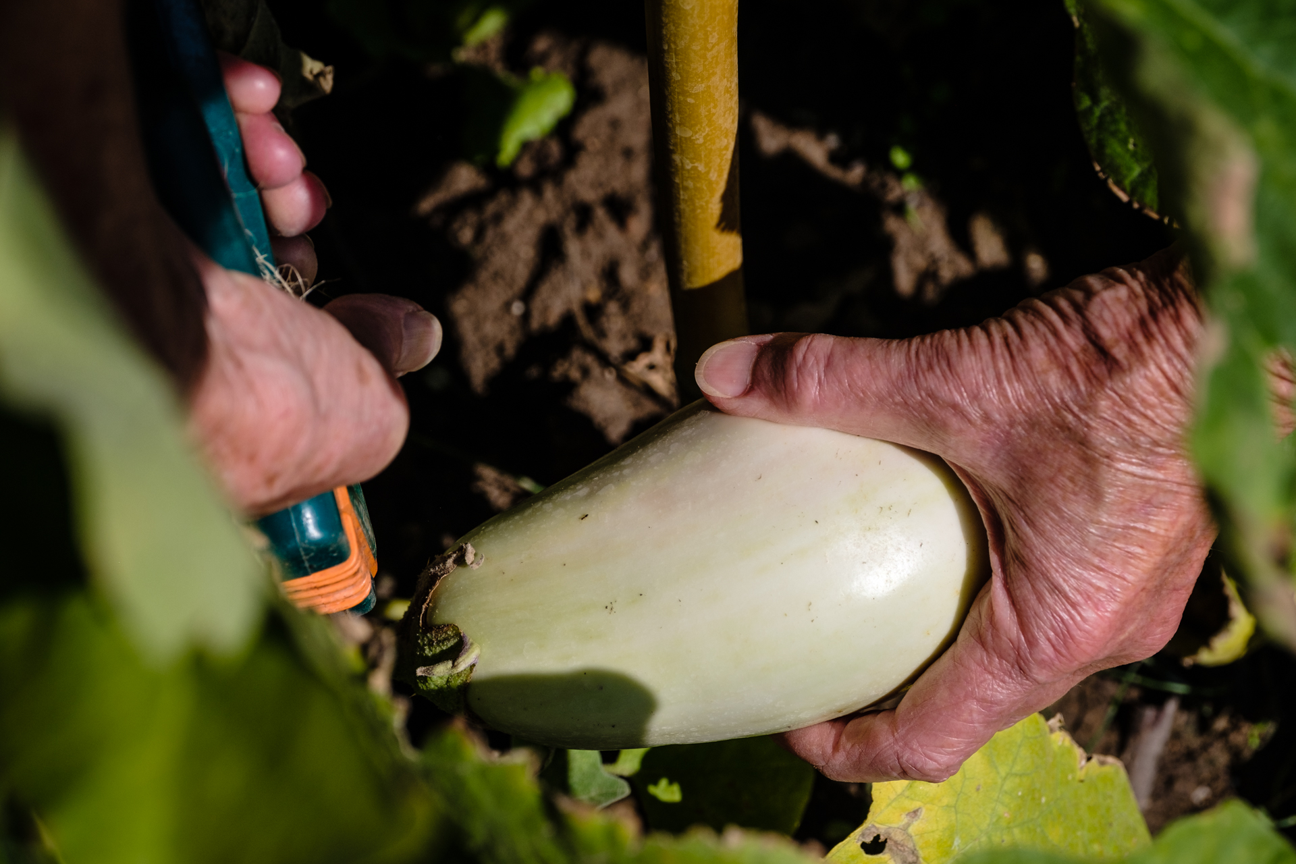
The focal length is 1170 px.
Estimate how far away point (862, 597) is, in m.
0.292
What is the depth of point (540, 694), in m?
0.300
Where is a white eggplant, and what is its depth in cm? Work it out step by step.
Position in the image: (703, 588)
Opposite edges: (402, 651), (983, 531)
Span in pixels = √((983 − 402)² + (651 − 531)²) = 593 px
Actual span ≈ 15.0 cm
Distance = focal length × actual span ÷ span in pixels = 1170 × 15.0 ÷ 593 = 29.6 cm
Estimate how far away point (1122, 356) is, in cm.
27.4
